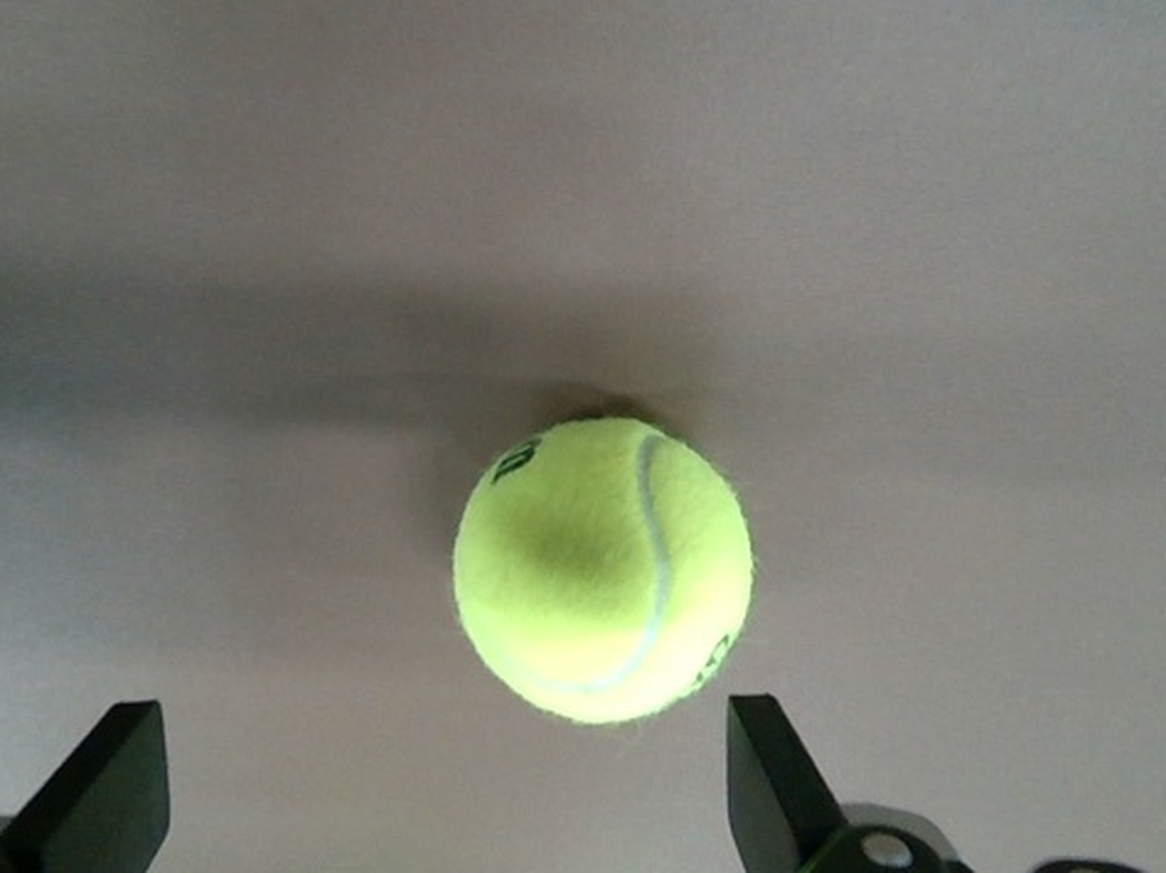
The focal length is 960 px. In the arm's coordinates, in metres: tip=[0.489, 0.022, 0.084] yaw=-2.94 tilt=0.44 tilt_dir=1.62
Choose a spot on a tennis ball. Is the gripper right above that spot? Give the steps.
Tennis ball: at (603, 569)
Spot straight below the gripper: (471, 539)
Gap right in the picture ≈ 0.027 m
Gap up in the picture ≈ 0.005 m (measured in the arm's xy plane; from this camera angle, the point appears below the landing spot)
Picture right, in the arm's axes = (cos(yaw), sin(yaw)) = (cos(-2.94), sin(-2.94)) = (-0.980, -0.200)
Picture up, in the arm's axes = (-sin(yaw), cos(yaw)) = (0.200, -0.980)
Move = gap right * picture right + gap up * picture up = 0.027 * (-0.980, -0.200) + 0.005 * (0.200, -0.980) = (-0.025, -0.010) m
Goal = tip + move = (0.489, 0.022) + (-0.025, -0.010) = (0.464, 0.012) m
Distance to move = sqrt((-0.025)^2 + (-0.010)^2) = 0.027 m
Lined up (within 0.02 m)? 0.027 >= 0.02, so no
